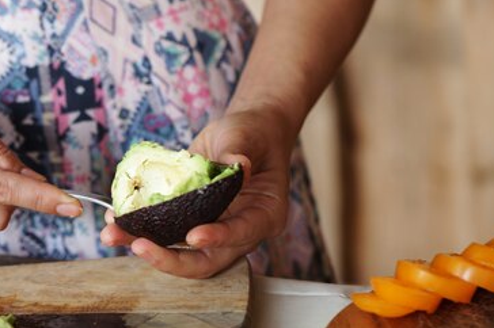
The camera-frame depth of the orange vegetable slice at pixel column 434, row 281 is 0.941 m.
